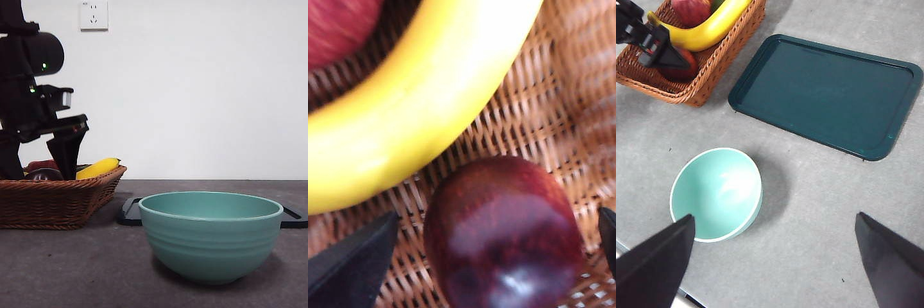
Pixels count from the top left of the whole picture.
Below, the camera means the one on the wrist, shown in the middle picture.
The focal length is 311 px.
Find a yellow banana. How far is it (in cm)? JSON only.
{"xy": [405, 109], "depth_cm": 11.4}
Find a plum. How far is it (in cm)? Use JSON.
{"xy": [505, 232], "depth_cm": 10.7}
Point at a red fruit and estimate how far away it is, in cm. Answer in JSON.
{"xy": [322, 16], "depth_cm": 10.0}
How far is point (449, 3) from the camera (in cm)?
11.3
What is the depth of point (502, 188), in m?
0.113
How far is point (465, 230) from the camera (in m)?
0.109
